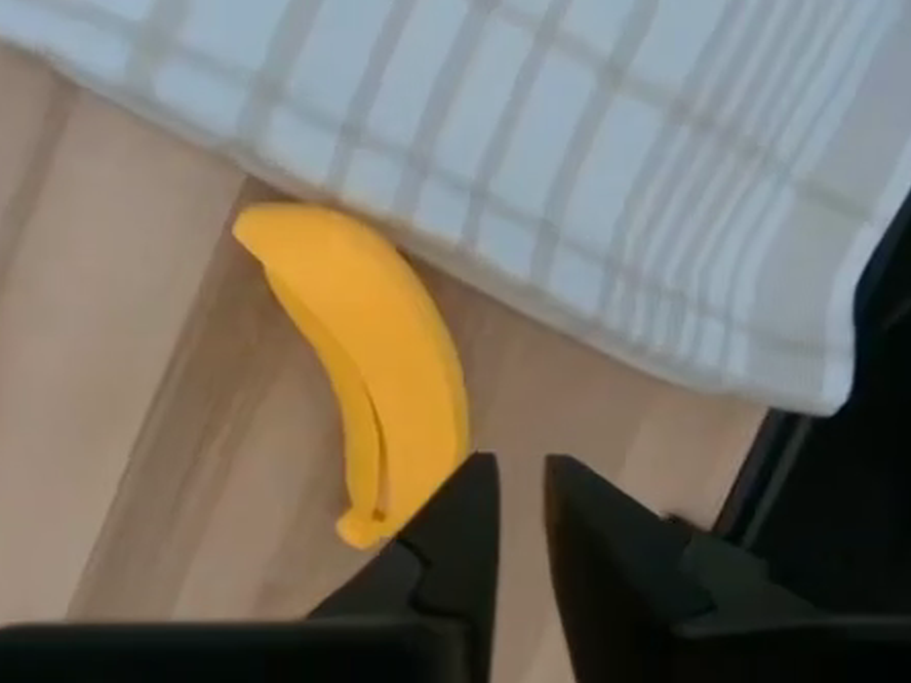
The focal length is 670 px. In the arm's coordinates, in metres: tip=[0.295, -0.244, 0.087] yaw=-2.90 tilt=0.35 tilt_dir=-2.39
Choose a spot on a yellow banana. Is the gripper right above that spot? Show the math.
Yellow banana: pixel (374, 368)
Going straight down, the gripper lands at: (431, 405)
Error right in the image ≈ -0.014 m
Error up in the image ≈ 0.010 m
Image right, in the arm's axes = (cos(yaw), sin(yaw)) = (cos(-2.90), sin(-2.90)) = (-0.971, -0.239)
Image up, in the arm's axes = (-sin(yaw), cos(yaw)) = (0.239, -0.971)
Move = error right × image right + error up × image up = -0.014 × (-0.971, -0.239) + 0.010 × (0.239, -0.971) = (0.016, -0.006) m
New position = tip + move = (0.295, -0.244) + (0.016, -0.006) = (0.311, -0.250) m
Distance to move = √(0.016² + (-0.006)²) = 0.017 m
Lined up (within 0.02 m)? 0.017 < 0.02, so yes
